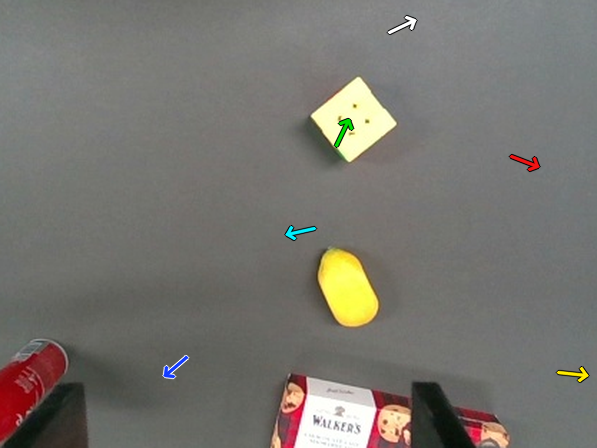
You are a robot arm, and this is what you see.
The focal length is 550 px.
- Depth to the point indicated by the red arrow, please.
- 580 millimetres.
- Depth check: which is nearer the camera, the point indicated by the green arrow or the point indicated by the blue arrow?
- The point indicated by the green arrow.
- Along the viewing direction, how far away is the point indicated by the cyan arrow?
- 582 millimetres.
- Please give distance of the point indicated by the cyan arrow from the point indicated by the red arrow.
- 270 millimetres.
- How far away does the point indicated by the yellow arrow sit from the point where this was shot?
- 628 millimetres.
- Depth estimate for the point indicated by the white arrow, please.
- 546 millimetres.
